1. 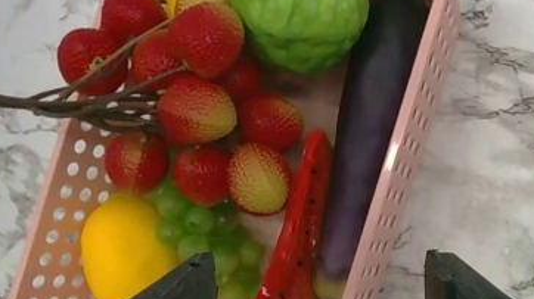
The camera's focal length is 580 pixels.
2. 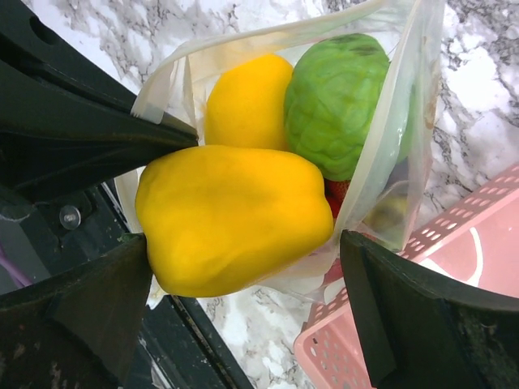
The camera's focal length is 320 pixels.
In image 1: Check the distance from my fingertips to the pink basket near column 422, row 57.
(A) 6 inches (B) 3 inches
A
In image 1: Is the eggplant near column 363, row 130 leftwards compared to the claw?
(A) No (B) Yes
A
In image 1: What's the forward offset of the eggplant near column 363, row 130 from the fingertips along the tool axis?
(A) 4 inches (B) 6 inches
B
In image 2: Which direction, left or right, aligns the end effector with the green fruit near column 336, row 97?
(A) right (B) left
A
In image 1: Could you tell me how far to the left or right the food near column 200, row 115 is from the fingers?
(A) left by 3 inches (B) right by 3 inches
A
